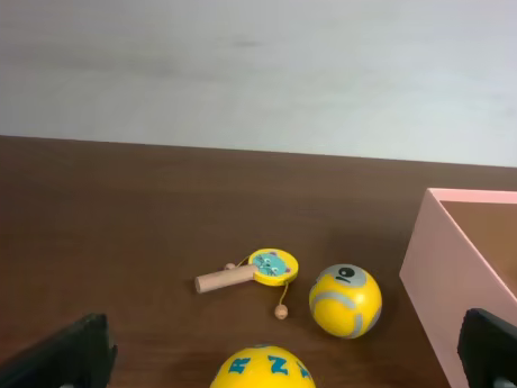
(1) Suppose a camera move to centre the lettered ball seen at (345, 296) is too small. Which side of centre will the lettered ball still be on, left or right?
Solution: Right
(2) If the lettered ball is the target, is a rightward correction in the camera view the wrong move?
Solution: No
